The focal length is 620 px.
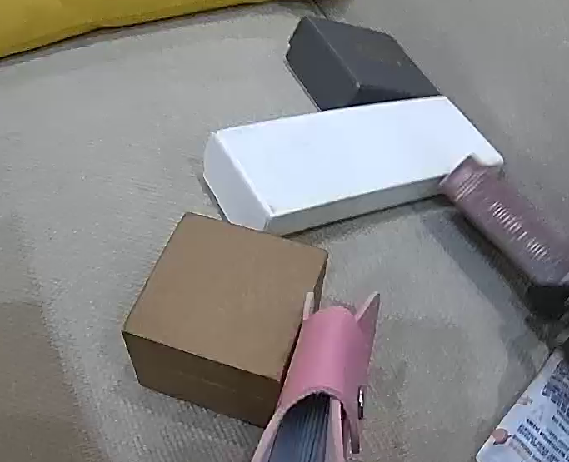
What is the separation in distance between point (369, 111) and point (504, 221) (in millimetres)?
83

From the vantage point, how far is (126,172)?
293mm

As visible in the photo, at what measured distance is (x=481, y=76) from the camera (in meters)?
0.33

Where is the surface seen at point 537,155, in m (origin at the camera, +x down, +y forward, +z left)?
(-0.044, 0.306, -0.131)

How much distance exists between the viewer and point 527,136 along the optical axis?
31.0cm

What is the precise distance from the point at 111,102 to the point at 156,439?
0.626ft

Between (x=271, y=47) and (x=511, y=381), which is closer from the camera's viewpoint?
(x=511, y=381)

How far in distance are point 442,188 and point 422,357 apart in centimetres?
9.1

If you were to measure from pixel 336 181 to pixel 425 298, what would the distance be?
63mm

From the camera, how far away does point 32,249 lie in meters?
0.26

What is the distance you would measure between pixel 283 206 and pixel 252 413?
0.09m

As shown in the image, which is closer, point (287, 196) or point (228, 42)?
point (287, 196)

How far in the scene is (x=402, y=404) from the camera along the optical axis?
23.0 cm

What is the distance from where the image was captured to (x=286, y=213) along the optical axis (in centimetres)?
25.3

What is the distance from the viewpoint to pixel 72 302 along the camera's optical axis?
24.4 centimetres

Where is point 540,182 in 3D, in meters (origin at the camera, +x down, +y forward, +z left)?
(-0.029, 0.306, -0.132)

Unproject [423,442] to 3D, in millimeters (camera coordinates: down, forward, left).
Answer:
(79, 221, -53)

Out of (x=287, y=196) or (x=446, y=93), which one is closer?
(x=287, y=196)

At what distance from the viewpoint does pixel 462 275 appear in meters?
0.28

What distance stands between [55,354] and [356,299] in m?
0.12

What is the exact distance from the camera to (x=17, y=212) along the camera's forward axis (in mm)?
271
